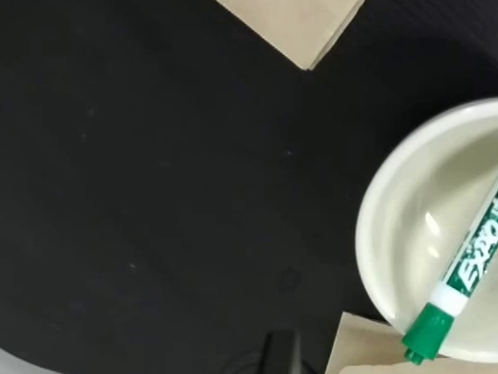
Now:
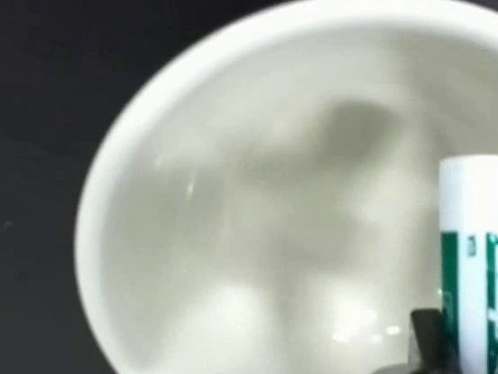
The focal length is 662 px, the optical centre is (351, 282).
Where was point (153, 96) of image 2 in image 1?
[452, 119]
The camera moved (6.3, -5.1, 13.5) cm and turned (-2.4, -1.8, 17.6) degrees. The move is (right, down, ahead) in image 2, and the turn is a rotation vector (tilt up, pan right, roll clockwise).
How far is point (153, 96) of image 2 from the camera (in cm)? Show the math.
Same point in image 1: (452, 119)
Lens distortion: small
Without the rotation = (452, 119) rotated by (2.4, 1.8, -17.6) degrees = (415, 62)
Parallax in x = 415 − 153 = 262 px
Pixels from centre = 415 − 351 = 64 px
Depth = (focal length × move right − pixels from centre × move ahead) ÷ parallax = (662 × 6.3 − 64 × 13.5) ÷ 262 = (4170.6 − 864) ÷ 262 = 3306.6 ÷ 262 = 12.6 cm
